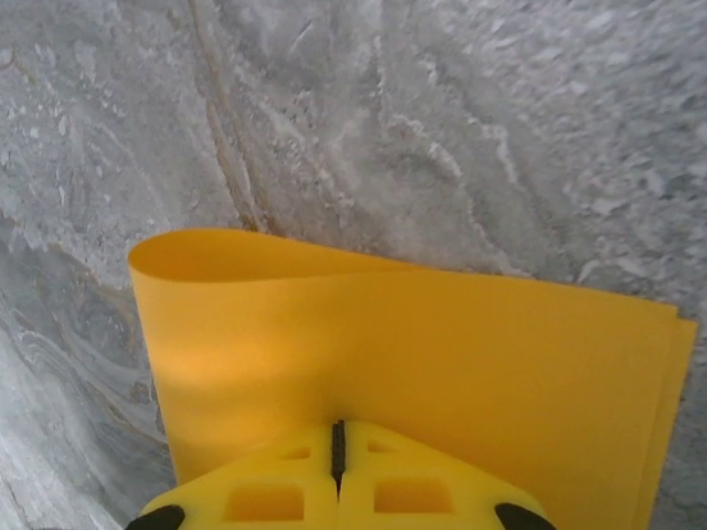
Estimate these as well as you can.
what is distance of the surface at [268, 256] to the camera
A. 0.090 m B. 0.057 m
A.

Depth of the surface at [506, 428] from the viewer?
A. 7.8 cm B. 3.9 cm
A.

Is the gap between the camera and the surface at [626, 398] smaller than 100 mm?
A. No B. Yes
B.

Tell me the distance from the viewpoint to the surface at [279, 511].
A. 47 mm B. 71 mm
B.

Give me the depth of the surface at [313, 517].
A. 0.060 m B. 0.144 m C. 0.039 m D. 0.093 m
A.

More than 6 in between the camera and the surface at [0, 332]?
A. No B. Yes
B.

